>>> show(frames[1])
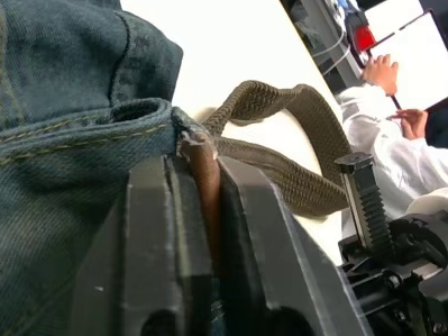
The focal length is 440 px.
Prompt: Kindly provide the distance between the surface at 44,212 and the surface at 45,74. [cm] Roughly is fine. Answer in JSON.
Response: {"estimate_cm": 4}

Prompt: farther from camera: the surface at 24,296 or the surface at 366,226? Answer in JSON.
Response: {"estimate": "surface at 366,226"}

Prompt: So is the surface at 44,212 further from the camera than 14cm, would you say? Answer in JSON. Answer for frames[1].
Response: {"estimate": false}

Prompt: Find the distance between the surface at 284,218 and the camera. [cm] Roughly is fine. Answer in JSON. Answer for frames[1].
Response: {"estimate_cm": 7}

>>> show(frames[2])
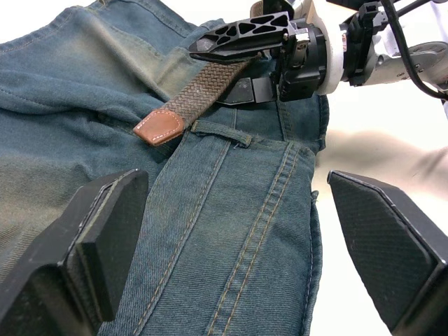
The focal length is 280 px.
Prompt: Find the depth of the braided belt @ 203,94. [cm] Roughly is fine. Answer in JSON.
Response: {"estimate_cm": 27}

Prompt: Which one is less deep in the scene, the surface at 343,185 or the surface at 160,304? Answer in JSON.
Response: {"estimate": "surface at 343,185"}

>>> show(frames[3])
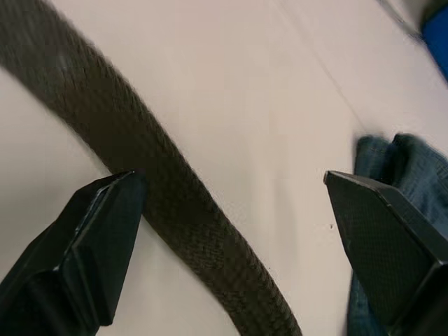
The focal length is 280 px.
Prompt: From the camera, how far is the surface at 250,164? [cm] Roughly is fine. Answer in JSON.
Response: {"estimate_cm": 17}

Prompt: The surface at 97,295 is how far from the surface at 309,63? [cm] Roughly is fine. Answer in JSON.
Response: {"estimate_cm": 23}

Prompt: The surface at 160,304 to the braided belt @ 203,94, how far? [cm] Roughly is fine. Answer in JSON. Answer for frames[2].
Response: {"estimate_cm": 19}

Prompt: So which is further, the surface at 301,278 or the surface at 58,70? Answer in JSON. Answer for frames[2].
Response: {"estimate": "surface at 58,70"}

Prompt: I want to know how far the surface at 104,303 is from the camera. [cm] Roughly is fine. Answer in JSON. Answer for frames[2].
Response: {"estimate_cm": 7}

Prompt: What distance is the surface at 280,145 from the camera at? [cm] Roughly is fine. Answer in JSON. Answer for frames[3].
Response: {"estimate_cm": 19}

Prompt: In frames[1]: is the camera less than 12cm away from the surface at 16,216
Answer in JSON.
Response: {"estimate": true}

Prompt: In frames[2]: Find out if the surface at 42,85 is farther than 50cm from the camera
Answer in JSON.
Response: {"estimate": false}

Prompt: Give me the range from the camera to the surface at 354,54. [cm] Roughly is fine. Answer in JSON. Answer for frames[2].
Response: {"estimate_cm": 23}

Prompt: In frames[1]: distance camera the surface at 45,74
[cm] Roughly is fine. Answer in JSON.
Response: {"estimate_cm": 12}

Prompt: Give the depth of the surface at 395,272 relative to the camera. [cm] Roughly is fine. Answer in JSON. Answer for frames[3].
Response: {"estimate_cm": 6}

